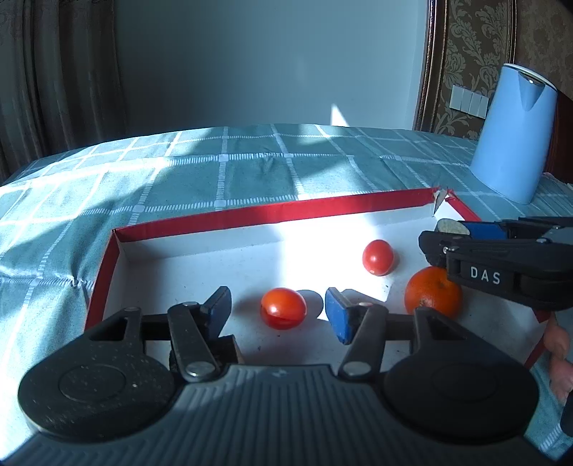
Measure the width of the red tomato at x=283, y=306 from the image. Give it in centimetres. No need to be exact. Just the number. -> 3
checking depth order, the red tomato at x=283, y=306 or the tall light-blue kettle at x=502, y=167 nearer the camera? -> red tomato
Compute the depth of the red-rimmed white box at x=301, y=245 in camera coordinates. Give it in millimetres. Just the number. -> 218
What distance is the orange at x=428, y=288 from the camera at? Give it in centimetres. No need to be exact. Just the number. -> 15
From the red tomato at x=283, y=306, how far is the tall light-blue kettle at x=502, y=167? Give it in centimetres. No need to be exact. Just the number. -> 44
